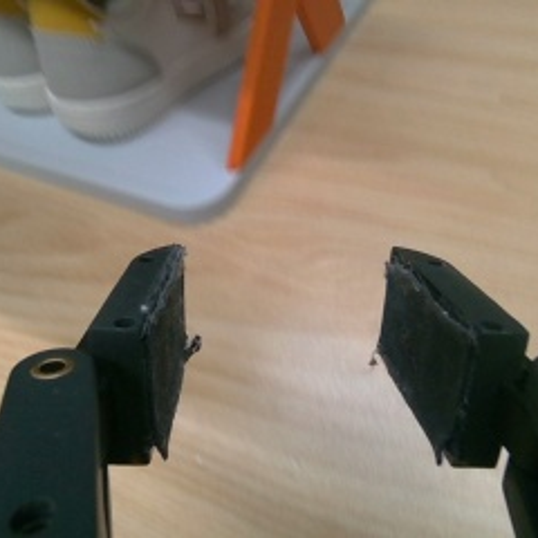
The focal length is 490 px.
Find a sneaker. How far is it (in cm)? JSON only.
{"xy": [128, 52], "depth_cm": 22.8}
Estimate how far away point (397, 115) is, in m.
0.259
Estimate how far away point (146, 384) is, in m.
0.075
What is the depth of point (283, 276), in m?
0.205
